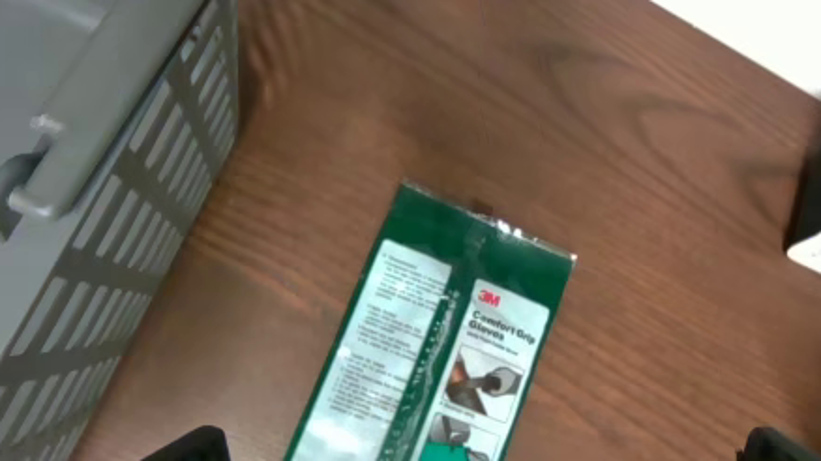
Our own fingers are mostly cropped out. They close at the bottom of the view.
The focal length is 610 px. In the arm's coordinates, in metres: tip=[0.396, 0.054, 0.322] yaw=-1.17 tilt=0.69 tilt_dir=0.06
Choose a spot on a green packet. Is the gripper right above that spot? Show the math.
Green packet: pixel (396, 452)
Going straight down, the gripper lands at: (345, 383)
Error right in the picture ≈ 0.035 m
Error up in the picture ≈ -0.044 m
Picture right, in the arm's axes = (cos(yaw), sin(yaw)) = (cos(-1.17), sin(-1.17)) = (0.390, -0.921)
Picture up, in the arm's axes = (-sin(yaw), cos(yaw)) = (0.921, 0.390)
Move = error right × picture right + error up × picture up = 0.035 × (0.390, -0.921) + (-0.044) × (0.921, 0.390) = (-0.027, -0.049) m
Goal = tip + move = (0.396, 0.054) + (-0.027, -0.049) = (0.369, 0.005) m
Length of the move = √((-0.027)² + (-0.049)²) = 0.056 m
Lined up (within 0.02 m)? 0.056 ≥ 0.02, so no
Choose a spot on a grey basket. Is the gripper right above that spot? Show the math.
Grey basket: pixel (59, 6)
Going straight down, the gripper lands at: (345, 383)
Error right in the picture ≈ -0.186 m
Error up in the picture ≈ 0.227 m
Picture right, in the arm's axes = (cos(yaw), sin(yaw)) = (cos(-1.17), sin(-1.17)) = (0.390, -0.921)
Picture up, in the arm's axes = (-sin(yaw), cos(yaw)) = (0.921, 0.390)
Move = error right × picture right + error up × picture up = -0.186 × (0.390, -0.921) + 0.227 × (0.921, 0.390) = (0.137, 0.260) m
Goal = tip + move = (0.396, 0.054) + (0.137, 0.260) = (0.533, 0.314) m
Length of the move = √(0.137² + 0.260²) = 0.294 m
Lined up (within 0.02 m)? 0.294 ≥ 0.02, so no
